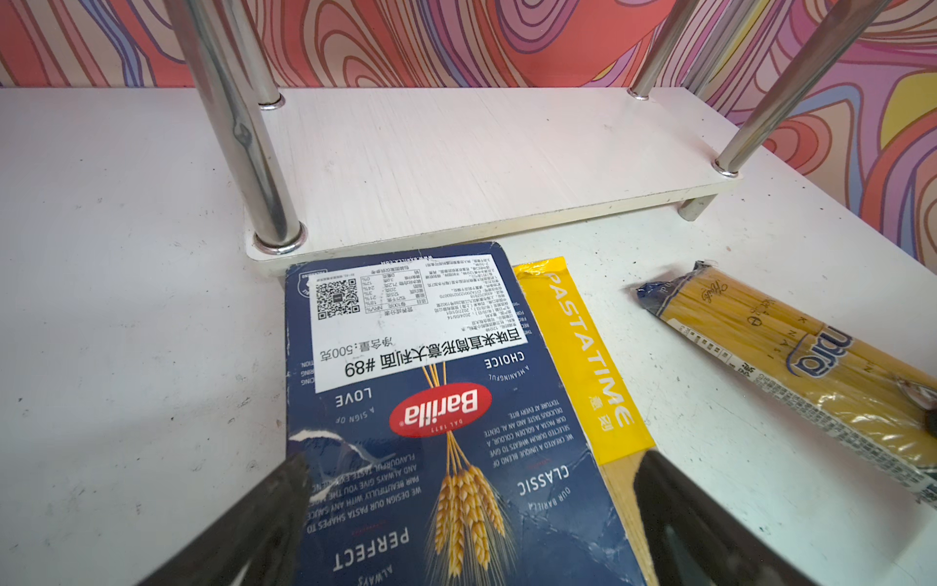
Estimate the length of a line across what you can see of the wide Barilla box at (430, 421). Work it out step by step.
Physical size: about 13.9 cm
Endpoints: (287, 430), (574, 412)
Apparent size = sqrt((574 - 287)^2 + (430 - 412)^2) = 288 px
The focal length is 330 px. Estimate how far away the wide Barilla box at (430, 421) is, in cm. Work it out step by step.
Distance from the camera = focal length * physical size / apparent size = 330 * 13.9 / 288 = 15.9 cm
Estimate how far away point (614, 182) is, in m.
0.318
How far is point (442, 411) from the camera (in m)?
0.160
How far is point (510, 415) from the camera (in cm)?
16.6
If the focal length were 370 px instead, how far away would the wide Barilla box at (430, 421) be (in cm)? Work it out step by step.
Distance from the camera = focal length * physical size / apparent size = 370 * 13.9 / 288 = 17.9 cm
